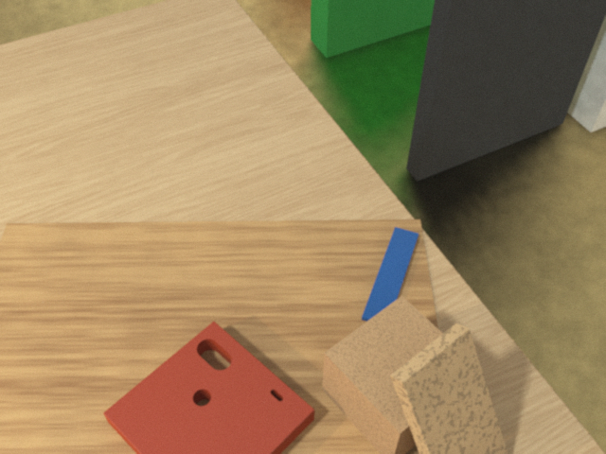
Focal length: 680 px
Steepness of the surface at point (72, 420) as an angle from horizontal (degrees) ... 0
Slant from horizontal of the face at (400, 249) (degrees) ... 0
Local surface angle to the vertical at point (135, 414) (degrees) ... 90
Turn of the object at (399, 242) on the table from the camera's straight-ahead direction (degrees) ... 20
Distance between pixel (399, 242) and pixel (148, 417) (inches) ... 10
